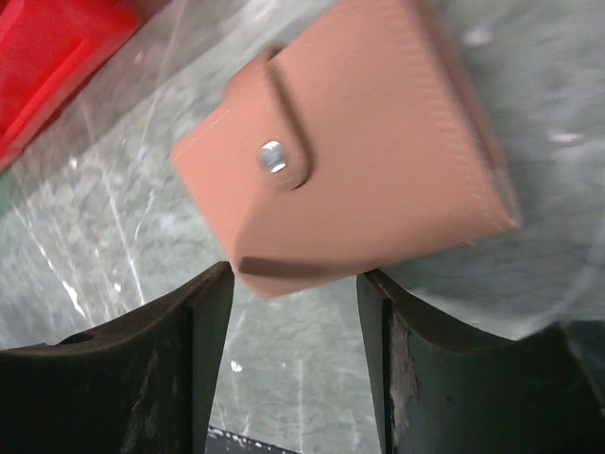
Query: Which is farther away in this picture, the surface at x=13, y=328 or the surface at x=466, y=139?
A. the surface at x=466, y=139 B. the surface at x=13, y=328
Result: B.
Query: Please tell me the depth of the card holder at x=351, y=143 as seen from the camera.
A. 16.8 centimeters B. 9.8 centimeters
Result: B.
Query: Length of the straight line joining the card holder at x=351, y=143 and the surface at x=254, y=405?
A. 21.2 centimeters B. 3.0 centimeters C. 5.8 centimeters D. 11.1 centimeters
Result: A.
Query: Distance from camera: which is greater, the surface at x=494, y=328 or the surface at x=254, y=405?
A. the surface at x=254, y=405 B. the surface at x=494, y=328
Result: A.
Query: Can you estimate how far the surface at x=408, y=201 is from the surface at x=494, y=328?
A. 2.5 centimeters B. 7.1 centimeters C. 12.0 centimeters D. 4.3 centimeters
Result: B.
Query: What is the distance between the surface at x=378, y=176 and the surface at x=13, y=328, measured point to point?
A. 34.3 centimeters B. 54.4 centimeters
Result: B.
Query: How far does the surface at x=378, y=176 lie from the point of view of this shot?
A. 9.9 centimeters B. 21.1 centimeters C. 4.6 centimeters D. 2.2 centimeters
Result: A.
